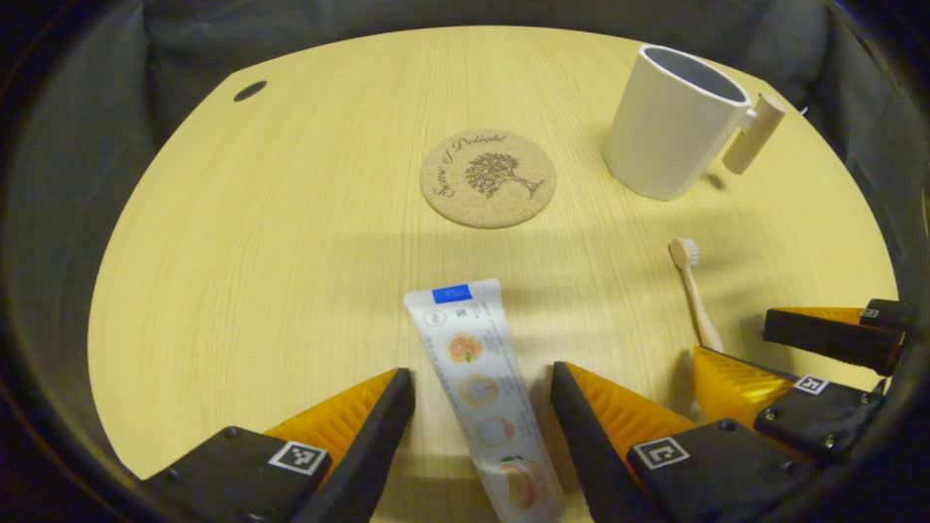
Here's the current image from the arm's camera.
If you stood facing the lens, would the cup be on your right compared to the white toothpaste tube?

no

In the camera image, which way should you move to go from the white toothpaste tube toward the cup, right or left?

right

